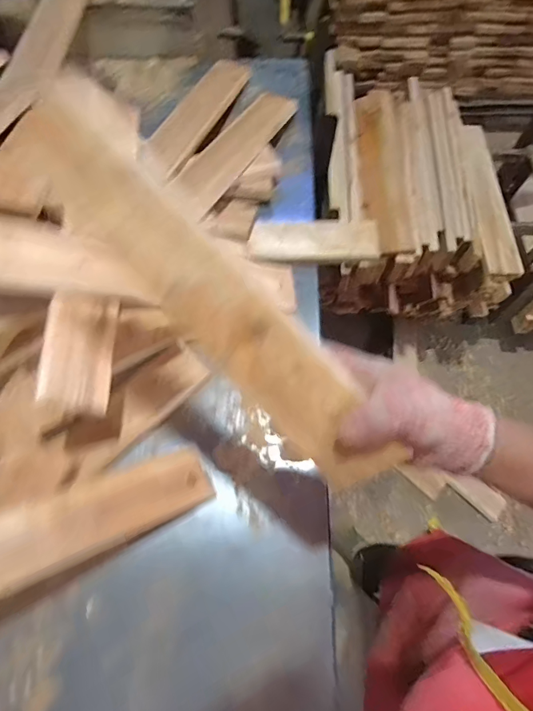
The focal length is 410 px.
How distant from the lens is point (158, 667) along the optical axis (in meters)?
0.51

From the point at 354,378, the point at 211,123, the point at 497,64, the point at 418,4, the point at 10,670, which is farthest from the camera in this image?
the point at 497,64

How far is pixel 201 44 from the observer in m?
0.99

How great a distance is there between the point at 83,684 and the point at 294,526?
1.043 ft

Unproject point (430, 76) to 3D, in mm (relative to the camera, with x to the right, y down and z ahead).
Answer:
(659, -1122, 1654)

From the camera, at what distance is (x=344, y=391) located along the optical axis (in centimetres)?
33.2

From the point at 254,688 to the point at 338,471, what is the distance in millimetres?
340

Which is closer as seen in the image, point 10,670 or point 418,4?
point 10,670

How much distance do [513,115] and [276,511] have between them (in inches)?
80.70

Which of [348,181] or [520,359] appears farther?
[520,359]

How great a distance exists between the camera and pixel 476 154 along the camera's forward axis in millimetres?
1092

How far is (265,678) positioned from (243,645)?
43 mm

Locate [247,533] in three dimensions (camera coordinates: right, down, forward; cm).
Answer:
(-2.5, 24.3, 56.1)

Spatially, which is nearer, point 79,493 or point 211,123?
point 79,493

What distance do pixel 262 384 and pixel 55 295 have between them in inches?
12.84

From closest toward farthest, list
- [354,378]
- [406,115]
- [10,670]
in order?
[354,378] < [10,670] < [406,115]

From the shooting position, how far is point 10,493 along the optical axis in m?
0.50

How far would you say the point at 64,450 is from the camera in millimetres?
555

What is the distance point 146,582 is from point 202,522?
0.10 m

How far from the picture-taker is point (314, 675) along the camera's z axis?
495 millimetres

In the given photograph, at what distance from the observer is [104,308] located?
53.6 cm

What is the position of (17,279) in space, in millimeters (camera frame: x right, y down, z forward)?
(-301, -92, 496)

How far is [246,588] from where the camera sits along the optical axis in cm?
53.7
